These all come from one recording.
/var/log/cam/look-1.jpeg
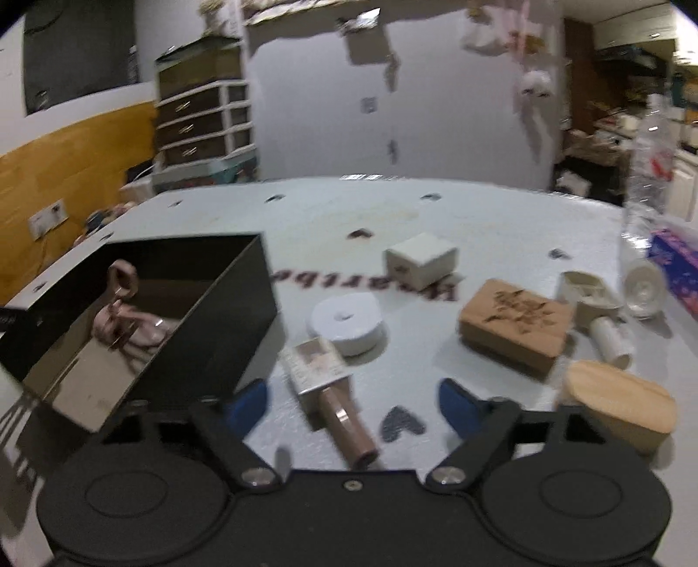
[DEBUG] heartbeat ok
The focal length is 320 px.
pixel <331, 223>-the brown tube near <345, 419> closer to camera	The brown tube near <345, 419>.
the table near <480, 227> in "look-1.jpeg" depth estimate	38 cm.
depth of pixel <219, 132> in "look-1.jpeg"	96 cm.
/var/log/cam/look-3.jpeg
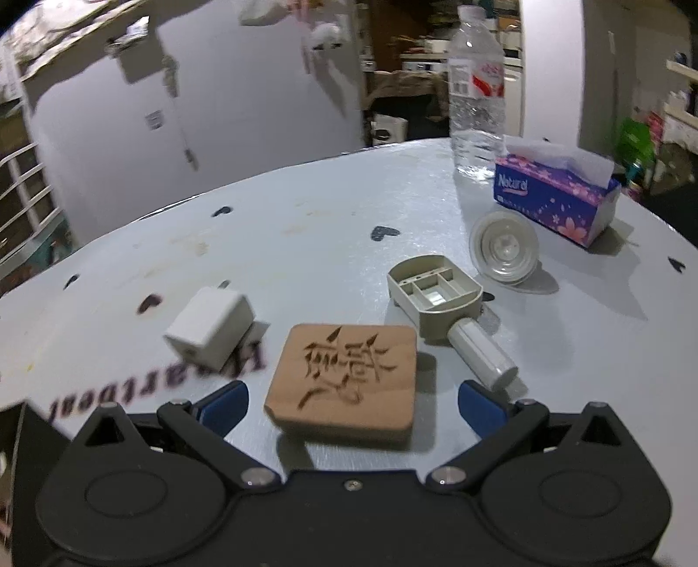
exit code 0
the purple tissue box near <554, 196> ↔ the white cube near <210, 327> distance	30 cm.
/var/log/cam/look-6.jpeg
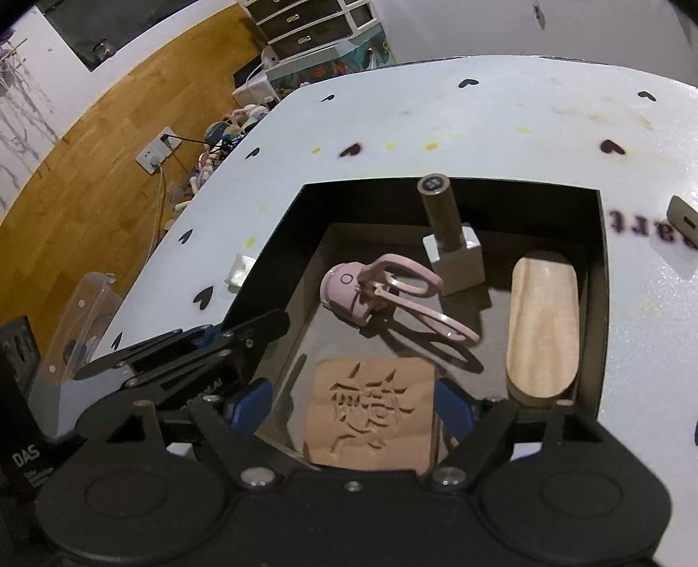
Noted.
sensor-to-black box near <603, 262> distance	11 cm.
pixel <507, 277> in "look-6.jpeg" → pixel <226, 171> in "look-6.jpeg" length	49 cm.
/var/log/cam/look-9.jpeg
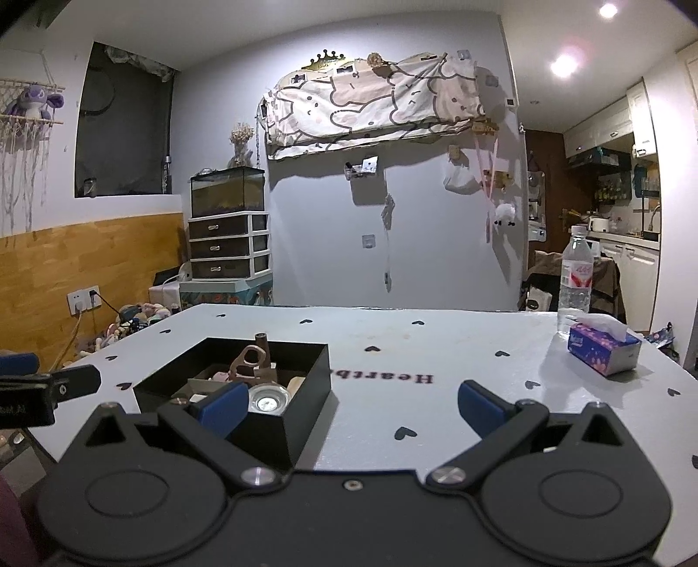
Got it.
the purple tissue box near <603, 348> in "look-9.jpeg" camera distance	40 cm.
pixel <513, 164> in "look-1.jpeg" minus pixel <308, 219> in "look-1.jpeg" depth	54 cm.
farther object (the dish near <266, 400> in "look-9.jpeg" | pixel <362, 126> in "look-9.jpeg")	Pixel <362, 126> in "look-9.jpeg".
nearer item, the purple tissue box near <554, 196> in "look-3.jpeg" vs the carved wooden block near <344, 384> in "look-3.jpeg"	The carved wooden block.
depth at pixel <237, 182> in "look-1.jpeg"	111 cm.
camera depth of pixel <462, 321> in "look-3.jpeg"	18 cm.
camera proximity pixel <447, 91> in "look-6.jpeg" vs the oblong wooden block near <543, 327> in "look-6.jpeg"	The oblong wooden block near <543, 327> in "look-6.jpeg".
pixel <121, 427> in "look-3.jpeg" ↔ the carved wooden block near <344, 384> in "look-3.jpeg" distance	11 cm.
